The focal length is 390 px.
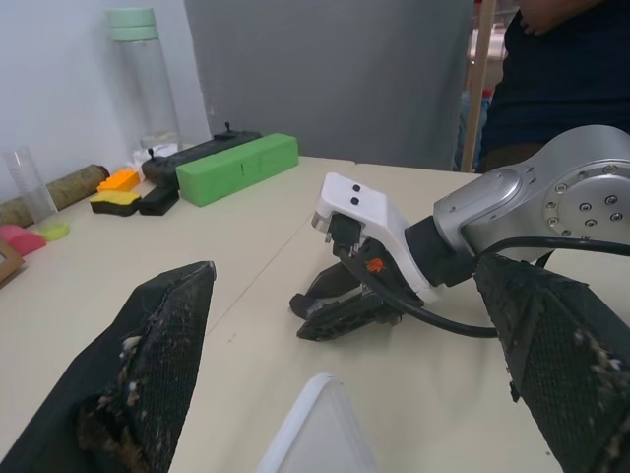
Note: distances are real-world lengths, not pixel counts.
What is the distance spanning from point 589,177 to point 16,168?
59.0cm

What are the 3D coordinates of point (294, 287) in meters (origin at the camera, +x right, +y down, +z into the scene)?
(-0.019, 0.047, 0.376)

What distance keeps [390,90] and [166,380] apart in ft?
3.057

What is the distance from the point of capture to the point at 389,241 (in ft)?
0.798

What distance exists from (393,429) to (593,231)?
162mm

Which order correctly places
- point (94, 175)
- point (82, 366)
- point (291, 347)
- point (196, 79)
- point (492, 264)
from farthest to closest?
point (196, 79) → point (94, 175) → point (291, 347) → point (492, 264) → point (82, 366)

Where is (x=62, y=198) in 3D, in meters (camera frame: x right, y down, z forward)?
(-0.381, -0.061, 0.581)

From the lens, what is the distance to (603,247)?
0.197 meters

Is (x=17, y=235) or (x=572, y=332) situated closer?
(x=572, y=332)

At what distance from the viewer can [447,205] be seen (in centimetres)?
25.4

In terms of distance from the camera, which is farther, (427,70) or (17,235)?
(427,70)

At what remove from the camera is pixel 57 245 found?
50.0cm

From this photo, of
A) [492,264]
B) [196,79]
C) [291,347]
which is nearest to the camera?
[492,264]

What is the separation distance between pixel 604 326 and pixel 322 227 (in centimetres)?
19.8

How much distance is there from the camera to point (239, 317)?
1.128 feet

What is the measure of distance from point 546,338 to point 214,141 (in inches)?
27.82

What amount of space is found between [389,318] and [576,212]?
0.135 meters

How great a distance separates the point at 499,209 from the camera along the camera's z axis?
0.757 feet

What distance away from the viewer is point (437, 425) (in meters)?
0.241

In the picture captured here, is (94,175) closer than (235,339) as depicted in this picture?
No

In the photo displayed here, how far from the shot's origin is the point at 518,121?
0.899 m

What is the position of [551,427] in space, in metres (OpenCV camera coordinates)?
(0.045, 0.036, 0.072)

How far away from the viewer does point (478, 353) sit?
0.285 metres
